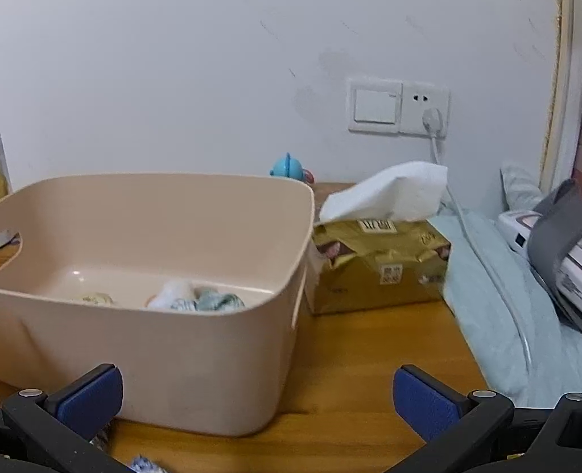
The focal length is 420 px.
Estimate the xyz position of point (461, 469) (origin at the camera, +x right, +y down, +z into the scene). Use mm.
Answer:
(31, 41, 64)

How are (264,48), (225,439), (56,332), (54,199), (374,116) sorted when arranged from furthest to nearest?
1. (374,116)
2. (264,48)
3. (54,199)
4. (225,439)
5. (56,332)

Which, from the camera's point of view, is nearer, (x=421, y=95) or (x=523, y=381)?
(x=523, y=381)

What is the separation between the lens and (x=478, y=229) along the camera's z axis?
506 millimetres

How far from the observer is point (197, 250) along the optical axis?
41.2 cm

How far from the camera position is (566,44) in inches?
23.17

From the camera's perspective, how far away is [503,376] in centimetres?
36.1

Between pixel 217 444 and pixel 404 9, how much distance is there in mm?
645

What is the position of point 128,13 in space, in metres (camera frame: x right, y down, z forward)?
(-0.247, -0.356, 0.569)

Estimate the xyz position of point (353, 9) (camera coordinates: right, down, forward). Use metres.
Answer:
(0.100, -0.353, 0.591)

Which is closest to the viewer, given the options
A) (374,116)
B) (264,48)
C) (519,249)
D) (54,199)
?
(54,199)

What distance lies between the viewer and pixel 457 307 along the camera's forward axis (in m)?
0.397

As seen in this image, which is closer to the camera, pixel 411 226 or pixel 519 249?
pixel 411 226

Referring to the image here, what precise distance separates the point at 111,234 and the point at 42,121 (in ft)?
1.255

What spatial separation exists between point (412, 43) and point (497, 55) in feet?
0.522

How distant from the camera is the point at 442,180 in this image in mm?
382

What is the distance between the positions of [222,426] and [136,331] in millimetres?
91

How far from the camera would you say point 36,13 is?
21.40 inches

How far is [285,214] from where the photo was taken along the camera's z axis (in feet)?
1.234

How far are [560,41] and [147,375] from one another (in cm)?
82.0

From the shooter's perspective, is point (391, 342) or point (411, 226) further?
point (411, 226)

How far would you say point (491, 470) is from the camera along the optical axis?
0.057 metres

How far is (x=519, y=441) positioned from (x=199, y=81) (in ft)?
2.148
